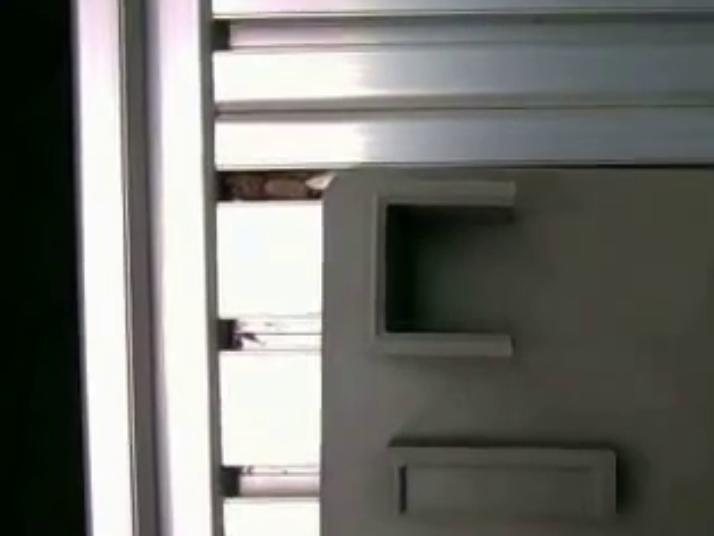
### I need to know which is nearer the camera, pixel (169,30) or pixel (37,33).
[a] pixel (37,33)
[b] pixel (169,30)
[b] pixel (169,30)

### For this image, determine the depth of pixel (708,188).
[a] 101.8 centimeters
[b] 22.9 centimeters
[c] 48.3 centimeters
[b] 22.9 centimeters

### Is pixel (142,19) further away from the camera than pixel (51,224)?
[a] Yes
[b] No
[b] No

